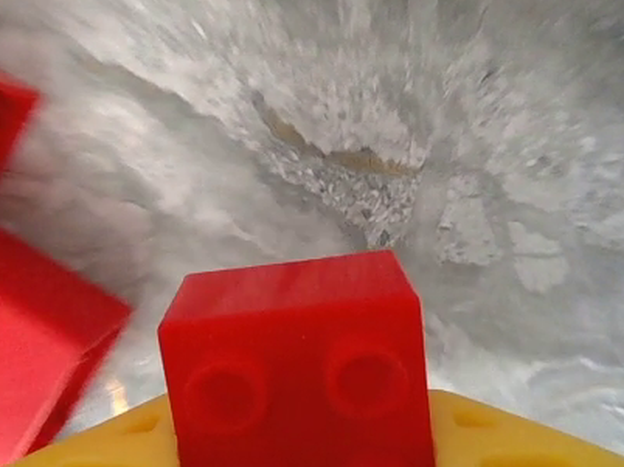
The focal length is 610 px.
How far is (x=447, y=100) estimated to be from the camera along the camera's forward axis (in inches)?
5.18

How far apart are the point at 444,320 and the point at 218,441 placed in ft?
0.250

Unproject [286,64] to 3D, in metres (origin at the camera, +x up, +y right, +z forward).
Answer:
(0.037, -0.006, 0.131)

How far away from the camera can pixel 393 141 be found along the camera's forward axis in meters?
0.133

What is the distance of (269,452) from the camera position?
73 mm

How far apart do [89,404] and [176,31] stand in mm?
86

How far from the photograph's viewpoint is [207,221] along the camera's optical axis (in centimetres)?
13.4

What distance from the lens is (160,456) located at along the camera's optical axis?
0.239ft

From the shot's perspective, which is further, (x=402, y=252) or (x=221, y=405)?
(x=402, y=252)

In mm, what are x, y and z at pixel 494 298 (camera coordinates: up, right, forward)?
(-14, 41, 136)

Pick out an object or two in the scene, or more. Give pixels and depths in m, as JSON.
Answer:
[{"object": "red brick", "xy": [298, 401], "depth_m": 0.072}]

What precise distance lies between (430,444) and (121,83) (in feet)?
0.325

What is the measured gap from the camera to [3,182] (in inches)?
5.26

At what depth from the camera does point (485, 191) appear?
0.134m

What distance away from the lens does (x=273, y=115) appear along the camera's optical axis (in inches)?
5.19

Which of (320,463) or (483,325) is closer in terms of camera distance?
(320,463)

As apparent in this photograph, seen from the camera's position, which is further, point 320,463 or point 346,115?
point 346,115

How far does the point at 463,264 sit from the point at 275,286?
6.8 cm
